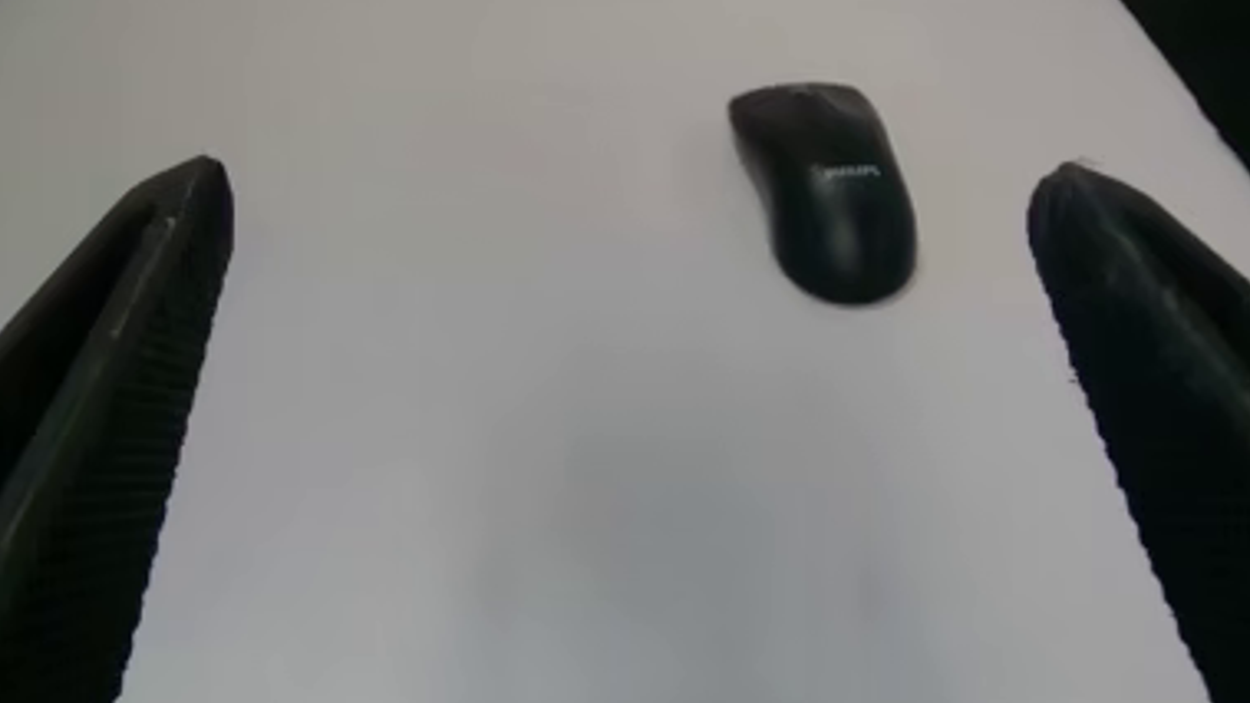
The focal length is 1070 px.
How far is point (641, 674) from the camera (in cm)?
30.6
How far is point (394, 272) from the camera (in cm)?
41.6
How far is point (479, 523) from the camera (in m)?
0.341
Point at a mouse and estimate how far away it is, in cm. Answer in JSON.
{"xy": [809, 133], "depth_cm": 41.8}
